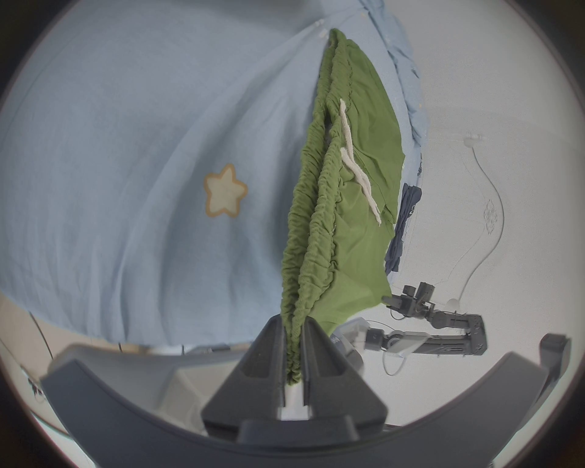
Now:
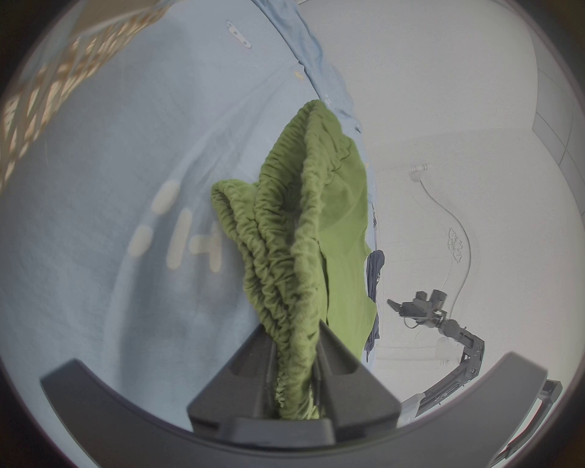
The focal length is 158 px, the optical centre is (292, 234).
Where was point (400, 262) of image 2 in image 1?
[434, 213]
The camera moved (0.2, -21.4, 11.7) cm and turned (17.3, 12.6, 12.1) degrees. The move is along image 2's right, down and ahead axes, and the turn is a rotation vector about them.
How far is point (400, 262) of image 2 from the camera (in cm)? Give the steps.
In image 1: (434, 213)
Lens distortion: too large to triangulate
Depth ≈ 89.2 cm
